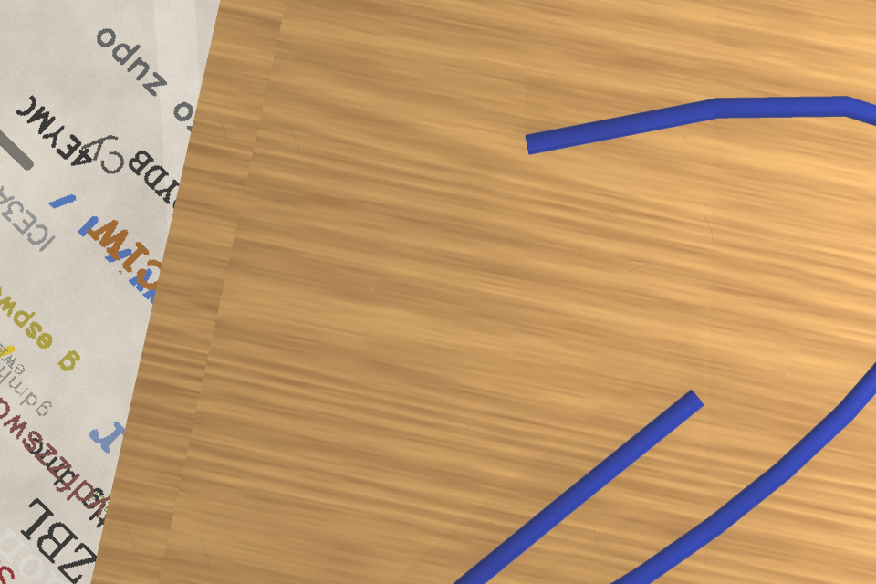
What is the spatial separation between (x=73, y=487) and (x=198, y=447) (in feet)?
1.686

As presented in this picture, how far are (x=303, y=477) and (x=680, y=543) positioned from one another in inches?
3.61

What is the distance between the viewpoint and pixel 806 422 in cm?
71.0

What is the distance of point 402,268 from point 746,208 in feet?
0.277

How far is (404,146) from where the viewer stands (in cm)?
72.1

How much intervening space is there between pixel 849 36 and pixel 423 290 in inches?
4.74

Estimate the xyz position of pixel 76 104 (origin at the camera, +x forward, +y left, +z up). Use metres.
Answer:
(1.237, 0.151, 0.078)

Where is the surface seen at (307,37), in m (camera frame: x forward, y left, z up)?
(0.725, 0.032, 0.062)

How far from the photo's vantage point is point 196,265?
0.719 metres

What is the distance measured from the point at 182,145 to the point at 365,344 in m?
0.530

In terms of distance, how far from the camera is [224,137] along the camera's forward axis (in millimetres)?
722

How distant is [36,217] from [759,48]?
56.7cm

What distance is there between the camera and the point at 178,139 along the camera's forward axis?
1234 mm

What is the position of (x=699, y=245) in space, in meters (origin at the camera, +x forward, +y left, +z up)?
(0.716, -0.063, 0.011)

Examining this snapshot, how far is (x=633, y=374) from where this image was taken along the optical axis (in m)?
0.713

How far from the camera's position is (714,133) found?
71.9cm

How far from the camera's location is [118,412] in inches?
48.08

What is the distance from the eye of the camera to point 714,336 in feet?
2.341
